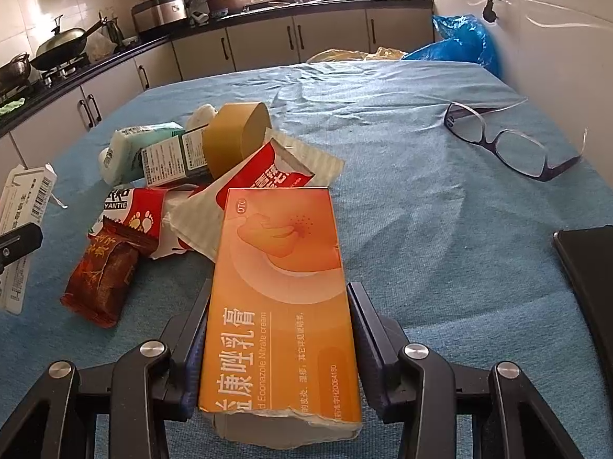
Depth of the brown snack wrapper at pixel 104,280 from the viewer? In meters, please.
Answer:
0.169 m.
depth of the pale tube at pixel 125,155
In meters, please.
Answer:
Around 0.239 m.
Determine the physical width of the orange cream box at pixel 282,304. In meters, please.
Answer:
I'd say 0.045 m.
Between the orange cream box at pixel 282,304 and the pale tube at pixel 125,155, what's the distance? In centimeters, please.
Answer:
20.3 cm or so.
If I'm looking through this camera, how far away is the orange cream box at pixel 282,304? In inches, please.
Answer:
It's 3.9 in away.
